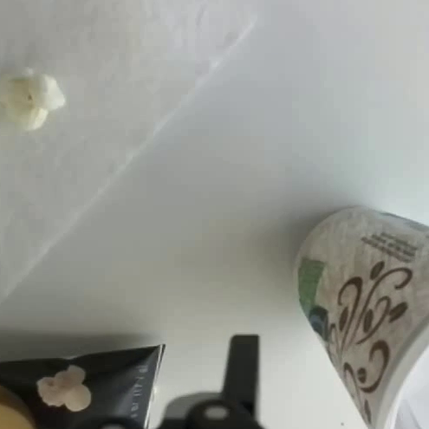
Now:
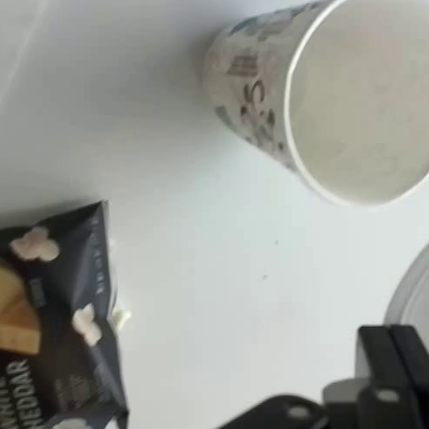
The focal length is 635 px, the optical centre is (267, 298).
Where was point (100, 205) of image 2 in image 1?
[155, 351]
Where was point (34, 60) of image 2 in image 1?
[131, 181]
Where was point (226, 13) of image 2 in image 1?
[359, 176]
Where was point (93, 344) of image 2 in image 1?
out of view
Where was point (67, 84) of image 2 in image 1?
[159, 214]
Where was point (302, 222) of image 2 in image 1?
hidden
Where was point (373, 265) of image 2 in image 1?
out of view
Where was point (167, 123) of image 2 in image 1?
[258, 277]
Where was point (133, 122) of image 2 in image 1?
[220, 269]
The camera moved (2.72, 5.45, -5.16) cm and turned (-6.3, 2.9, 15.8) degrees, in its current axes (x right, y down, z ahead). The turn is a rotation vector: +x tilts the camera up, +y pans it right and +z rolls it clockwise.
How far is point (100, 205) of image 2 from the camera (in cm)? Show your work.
Same point in image 1: (155, 351)
Lens distortion: small
Without the rotation = (155, 351) rotated by (6.3, -2.9, -15.8) degrees = (132, 315)
Parallax in y = 315 - 205 = 110 px
Pixels from centre = 315 - 298 = 17 px
Depth = (focal length · move down - pixels from centre · move ahead) / parallax = (635 · 5.45 - 17 · (-5.16)) / 110 = (3460.75 - (-87.72)) / 110 = 3548.47 / 110 = 32.3 cm
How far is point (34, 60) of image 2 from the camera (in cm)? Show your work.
Same point in image 1: (131, 181)
Lens distortion: small
Without the rotation = (131, 181) rotated by (6.3, -2.9, -15.8) degrees = (56, 154)
Parallax in y = 154 - 60 = 94 px
Pixels from centre = 154 - 298 = -144 px
Depth = (focal length · move down - pixels from centre · move ahead) / parallax = (635 · 5.45 - (-144) · (-5.16)) / 94 = (3460.75 - 743.04) / 94 = 2717.71 / 94 = 28.9 cm
